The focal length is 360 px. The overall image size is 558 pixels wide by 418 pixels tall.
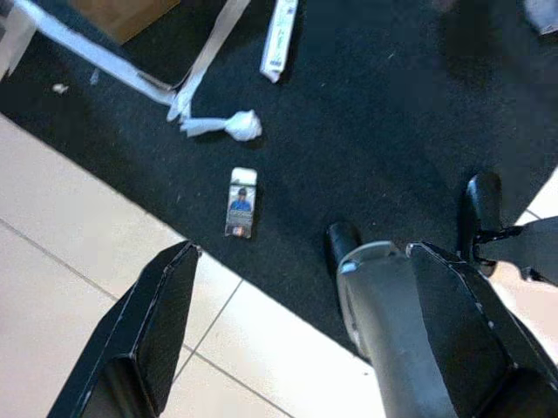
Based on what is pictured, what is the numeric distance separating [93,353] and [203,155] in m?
0.611

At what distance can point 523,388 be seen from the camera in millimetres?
64

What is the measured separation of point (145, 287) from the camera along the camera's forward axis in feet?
0.258

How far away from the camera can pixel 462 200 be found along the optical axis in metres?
0.642

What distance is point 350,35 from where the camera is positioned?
2.041ft

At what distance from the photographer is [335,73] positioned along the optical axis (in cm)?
62.9

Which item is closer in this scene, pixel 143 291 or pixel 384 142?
pixel 143 291

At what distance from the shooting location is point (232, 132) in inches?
24.54

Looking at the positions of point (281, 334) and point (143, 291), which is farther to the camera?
point (281, 334)

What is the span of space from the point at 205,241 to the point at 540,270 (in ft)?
1.736

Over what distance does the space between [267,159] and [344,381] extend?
1.486 ft

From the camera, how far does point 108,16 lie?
55.8 centimetres

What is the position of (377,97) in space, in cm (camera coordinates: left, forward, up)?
(-17.1, 63.0, 19.2)

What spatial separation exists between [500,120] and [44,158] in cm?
85.8

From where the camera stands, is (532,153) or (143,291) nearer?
(143,291)

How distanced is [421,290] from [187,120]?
61.0 centimetres

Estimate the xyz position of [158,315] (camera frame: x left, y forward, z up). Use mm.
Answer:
(27, 75, -24)

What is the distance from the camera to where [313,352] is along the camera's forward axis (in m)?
0.676

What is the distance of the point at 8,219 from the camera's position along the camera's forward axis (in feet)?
2.294

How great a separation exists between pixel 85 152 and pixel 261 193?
1.145 ft

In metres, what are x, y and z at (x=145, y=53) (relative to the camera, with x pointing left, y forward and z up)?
(0.252, 0.643, 0.278)
